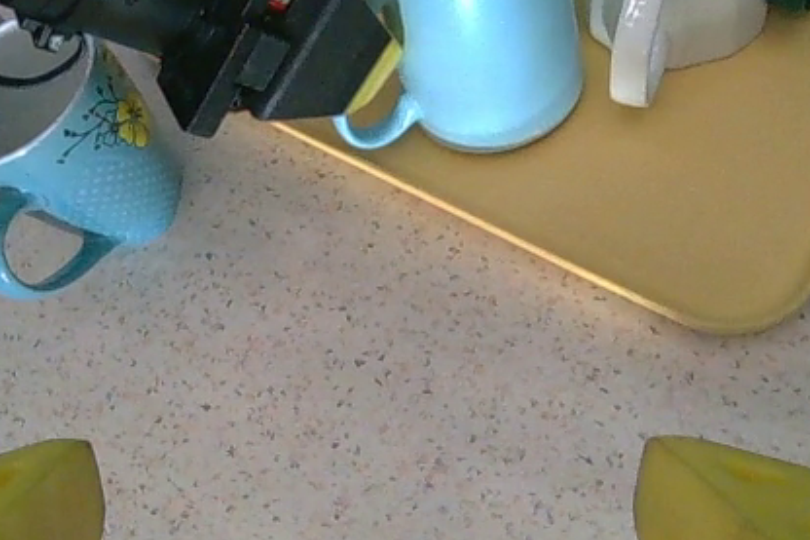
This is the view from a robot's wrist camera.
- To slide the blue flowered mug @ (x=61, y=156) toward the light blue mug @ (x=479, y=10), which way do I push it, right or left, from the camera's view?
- right
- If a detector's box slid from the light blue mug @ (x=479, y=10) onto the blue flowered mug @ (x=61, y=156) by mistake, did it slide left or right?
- left
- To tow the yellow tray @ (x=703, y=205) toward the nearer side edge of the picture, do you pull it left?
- no
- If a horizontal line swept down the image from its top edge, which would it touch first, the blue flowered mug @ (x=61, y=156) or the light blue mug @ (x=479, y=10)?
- the light blue mug
